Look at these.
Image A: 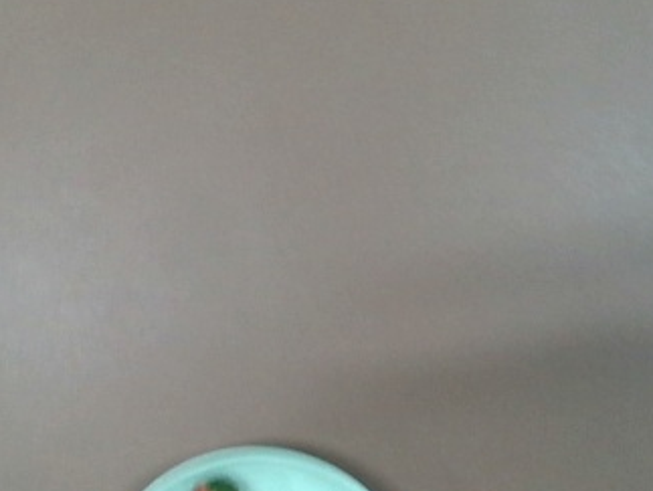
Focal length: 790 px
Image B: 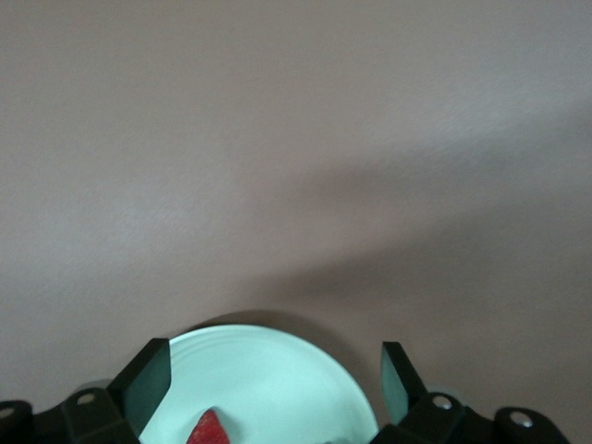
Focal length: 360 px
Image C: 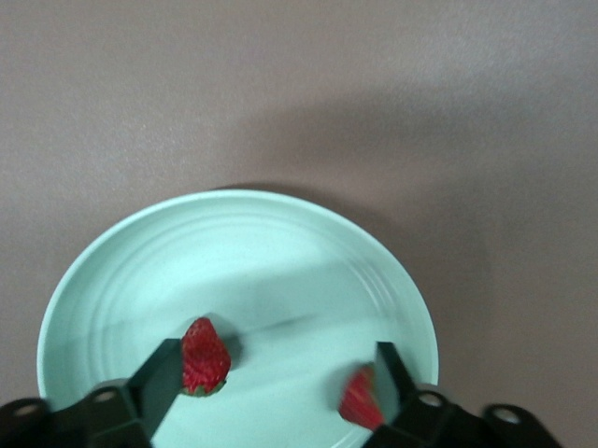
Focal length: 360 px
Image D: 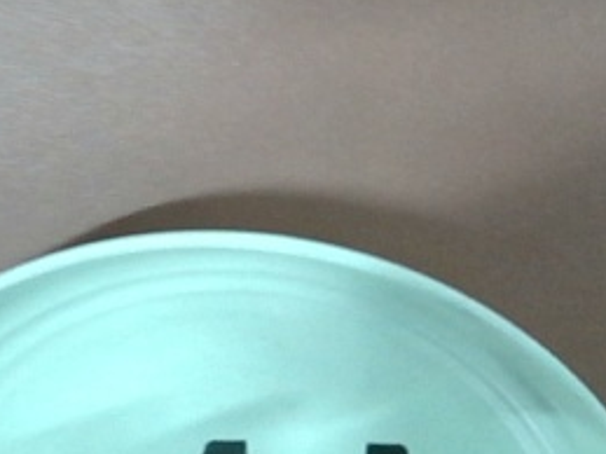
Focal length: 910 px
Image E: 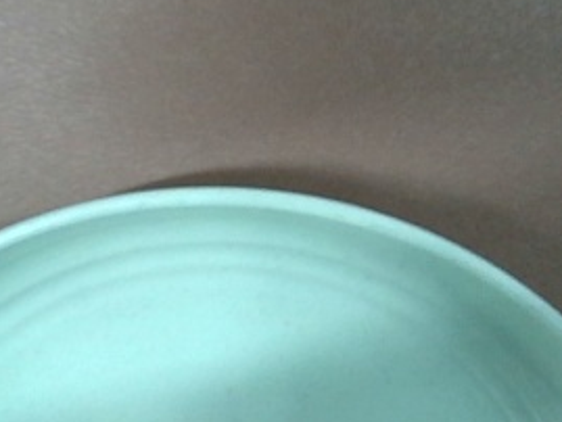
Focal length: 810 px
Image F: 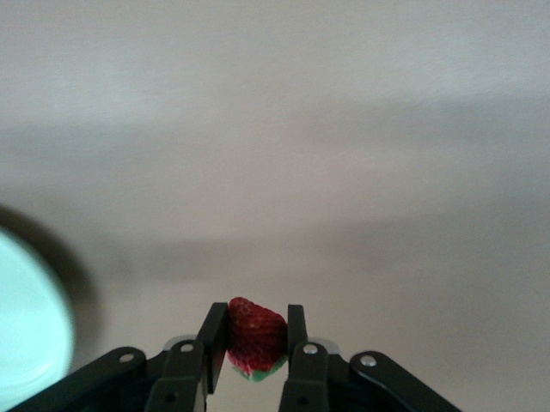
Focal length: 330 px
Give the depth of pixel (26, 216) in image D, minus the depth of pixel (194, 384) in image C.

2.8 cm

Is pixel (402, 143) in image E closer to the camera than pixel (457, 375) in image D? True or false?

True

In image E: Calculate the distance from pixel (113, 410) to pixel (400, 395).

About 6.3 cm

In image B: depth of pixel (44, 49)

About 24.6 cm

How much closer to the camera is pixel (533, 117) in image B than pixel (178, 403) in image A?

22.7 cm

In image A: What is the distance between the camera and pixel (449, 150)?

About 50.4 cm

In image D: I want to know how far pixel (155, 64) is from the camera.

About 19.2 cm

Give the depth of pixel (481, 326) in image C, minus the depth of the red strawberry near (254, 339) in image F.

6.4 cm

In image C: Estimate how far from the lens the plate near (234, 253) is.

About 18.7 cm

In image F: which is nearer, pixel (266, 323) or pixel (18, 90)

Pixel (266, 323)

